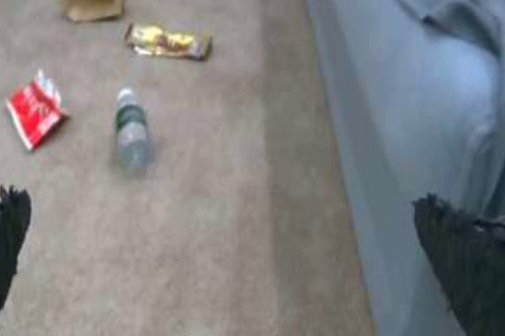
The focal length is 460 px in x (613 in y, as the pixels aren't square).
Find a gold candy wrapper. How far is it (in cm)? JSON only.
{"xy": [150, 41], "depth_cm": 108.9}
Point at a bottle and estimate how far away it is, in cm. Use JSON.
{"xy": [131, 126], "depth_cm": 76.4}
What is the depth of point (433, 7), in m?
0.383
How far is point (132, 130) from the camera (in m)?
0.759
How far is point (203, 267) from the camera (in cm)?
64.8
